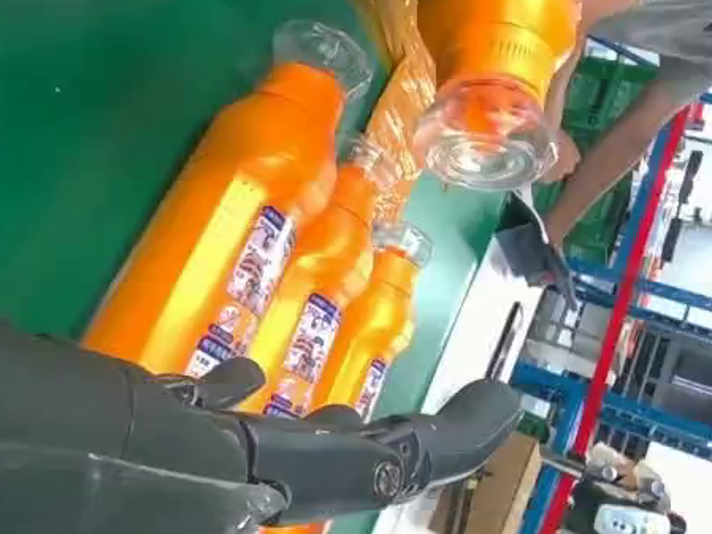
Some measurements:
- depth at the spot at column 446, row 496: 118 cm
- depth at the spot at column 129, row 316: 32 cm
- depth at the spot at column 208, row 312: 33 cm
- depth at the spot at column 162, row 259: 32 cm
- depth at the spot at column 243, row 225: 34 cm
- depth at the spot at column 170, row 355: 32 cm
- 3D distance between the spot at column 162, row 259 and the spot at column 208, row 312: 3 cm
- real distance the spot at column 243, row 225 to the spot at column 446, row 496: 96 cm
